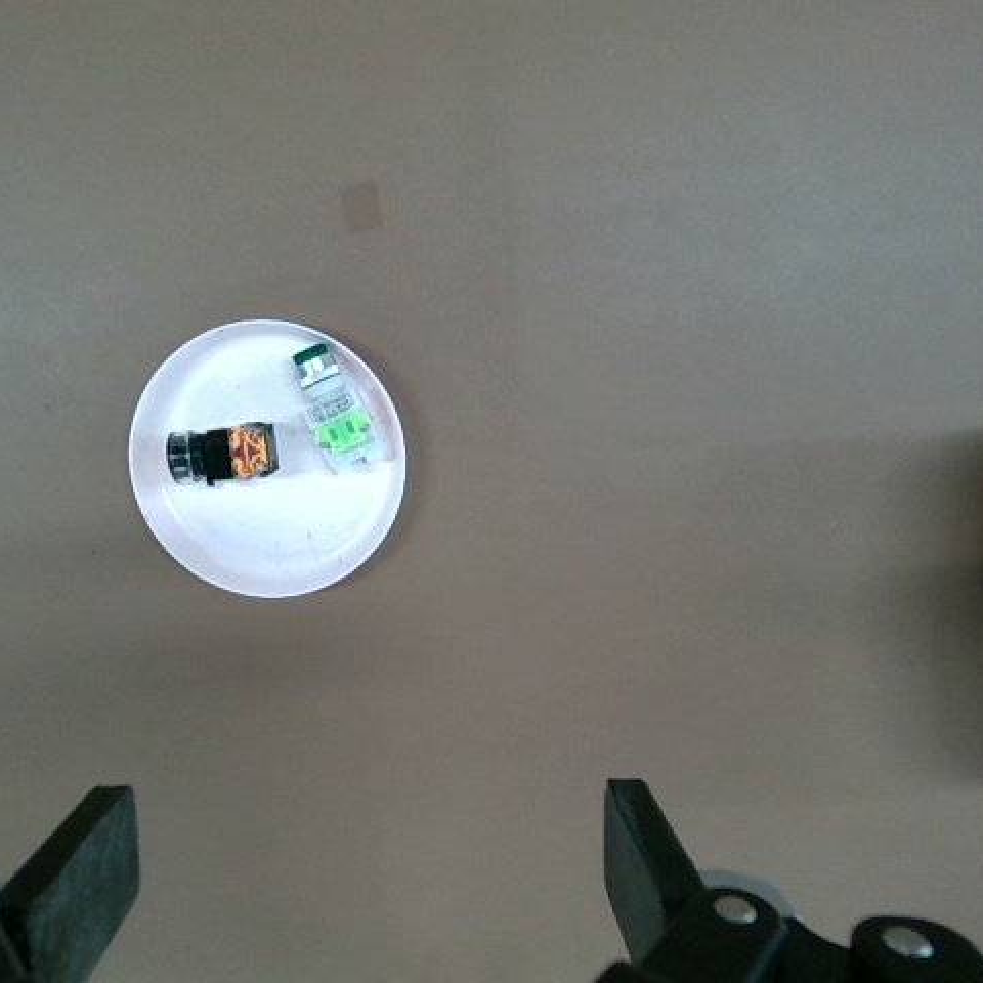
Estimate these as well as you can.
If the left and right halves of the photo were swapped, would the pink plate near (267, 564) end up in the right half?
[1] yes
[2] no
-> [1] yes
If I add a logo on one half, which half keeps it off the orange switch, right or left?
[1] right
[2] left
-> [1] right
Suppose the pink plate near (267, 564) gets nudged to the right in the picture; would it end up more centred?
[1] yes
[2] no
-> [1] yes
